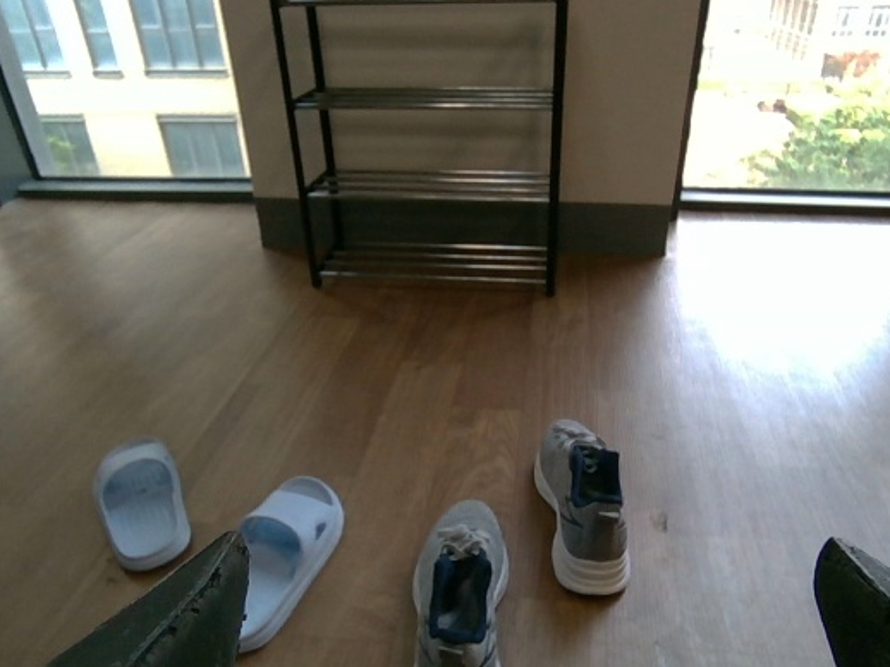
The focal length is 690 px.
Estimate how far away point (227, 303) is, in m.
1.40
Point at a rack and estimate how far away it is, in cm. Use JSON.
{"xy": [332, 191], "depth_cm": 155.9}
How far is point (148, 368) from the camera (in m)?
1.17
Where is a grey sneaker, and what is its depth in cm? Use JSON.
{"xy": [576, 475], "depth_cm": 72.5}
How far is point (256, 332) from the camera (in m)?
1.29
